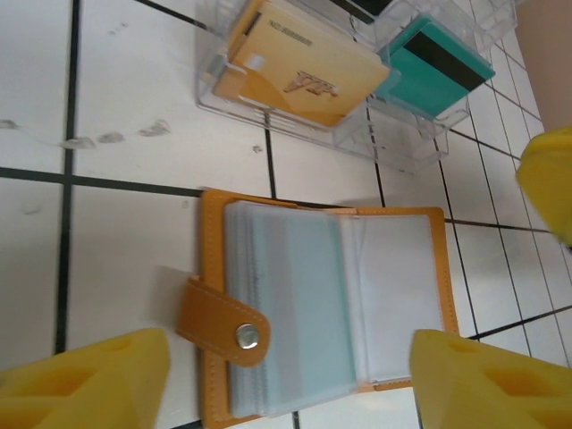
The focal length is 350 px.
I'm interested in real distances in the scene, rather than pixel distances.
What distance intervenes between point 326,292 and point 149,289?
8.9 centimetres

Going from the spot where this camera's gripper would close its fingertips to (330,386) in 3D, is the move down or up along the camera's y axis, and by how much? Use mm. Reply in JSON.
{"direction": "down", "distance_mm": 49}

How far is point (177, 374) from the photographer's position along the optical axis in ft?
0.47

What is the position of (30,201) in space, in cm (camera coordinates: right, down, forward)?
(-9.2, -0.5, 12.7)

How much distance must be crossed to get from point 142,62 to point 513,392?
0.612 feet

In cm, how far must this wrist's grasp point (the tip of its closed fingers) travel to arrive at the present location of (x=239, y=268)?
7.2

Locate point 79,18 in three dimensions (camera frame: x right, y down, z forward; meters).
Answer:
(-0.091, -0.088, 0.155)

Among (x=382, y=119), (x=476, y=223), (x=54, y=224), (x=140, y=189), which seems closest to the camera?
(x=54, y=224)

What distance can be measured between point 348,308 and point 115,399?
144 millimetres

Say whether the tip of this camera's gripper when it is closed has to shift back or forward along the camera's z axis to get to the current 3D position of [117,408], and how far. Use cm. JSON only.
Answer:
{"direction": "back", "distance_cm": 2.5}

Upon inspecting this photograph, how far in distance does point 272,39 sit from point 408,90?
4.71 inches

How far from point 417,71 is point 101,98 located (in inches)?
7.45

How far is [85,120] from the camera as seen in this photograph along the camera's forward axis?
0.15 m

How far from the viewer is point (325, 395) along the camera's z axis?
17.0cm

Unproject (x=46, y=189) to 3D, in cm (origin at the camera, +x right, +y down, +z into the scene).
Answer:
(-8.9, -1.0, 13.1)

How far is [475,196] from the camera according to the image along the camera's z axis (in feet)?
1.19

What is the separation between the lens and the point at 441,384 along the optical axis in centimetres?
7.7

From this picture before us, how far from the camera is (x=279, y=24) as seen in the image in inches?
6.28

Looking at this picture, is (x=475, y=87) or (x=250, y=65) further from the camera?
(x=475, y=87)

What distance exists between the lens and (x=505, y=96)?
1.673ft

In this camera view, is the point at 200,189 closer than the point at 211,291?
No

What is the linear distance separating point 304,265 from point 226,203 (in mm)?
51

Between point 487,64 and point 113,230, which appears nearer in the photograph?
point 113,230

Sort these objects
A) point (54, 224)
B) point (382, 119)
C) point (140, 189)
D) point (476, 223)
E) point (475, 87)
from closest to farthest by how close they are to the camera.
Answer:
point (54, 224) < point (140, 189) < point (475, 87) < point (382, 119) < point (476, 223)

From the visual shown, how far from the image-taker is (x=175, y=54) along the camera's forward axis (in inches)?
7.13

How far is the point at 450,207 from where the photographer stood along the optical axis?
0.32m

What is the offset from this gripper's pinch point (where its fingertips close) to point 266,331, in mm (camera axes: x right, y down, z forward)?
(-9, 13, 51)
